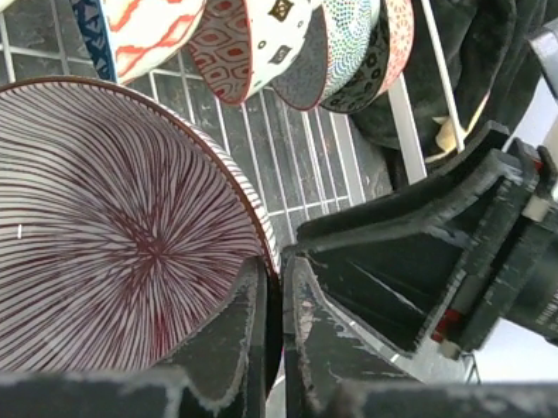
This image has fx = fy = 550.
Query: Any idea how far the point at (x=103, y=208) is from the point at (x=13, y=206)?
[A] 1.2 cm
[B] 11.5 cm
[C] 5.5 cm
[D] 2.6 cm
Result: [D]
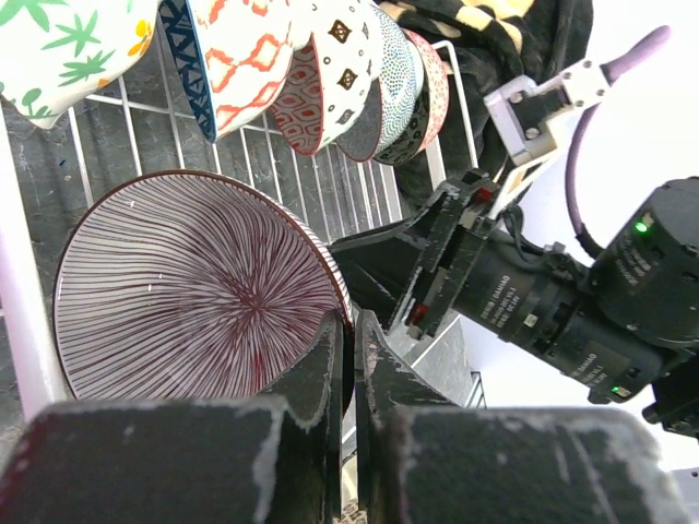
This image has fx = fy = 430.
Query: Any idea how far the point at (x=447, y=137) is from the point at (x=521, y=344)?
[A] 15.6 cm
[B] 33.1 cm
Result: [B]
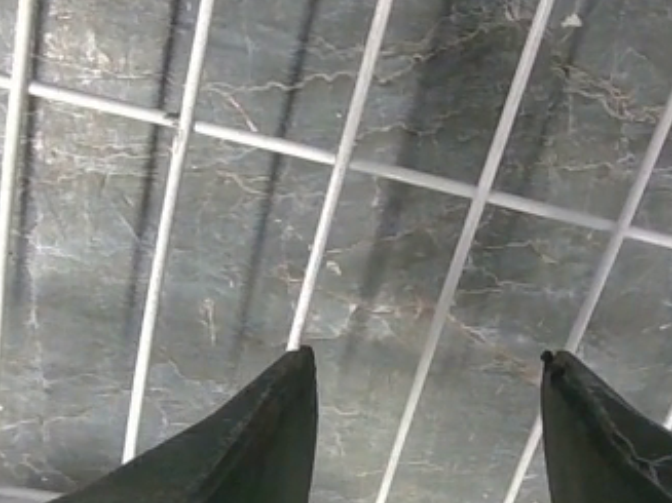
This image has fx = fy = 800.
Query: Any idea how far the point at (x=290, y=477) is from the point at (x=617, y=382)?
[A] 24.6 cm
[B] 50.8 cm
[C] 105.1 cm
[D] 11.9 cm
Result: [D]
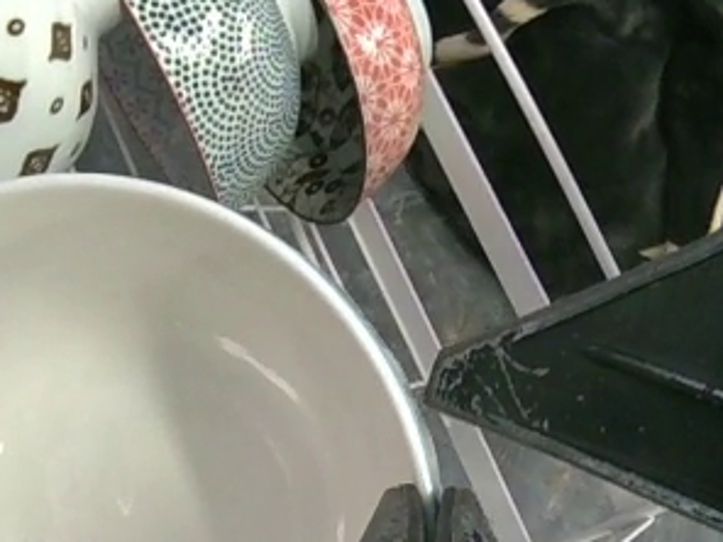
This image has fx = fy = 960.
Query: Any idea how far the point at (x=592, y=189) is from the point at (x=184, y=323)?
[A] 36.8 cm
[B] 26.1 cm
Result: [A]
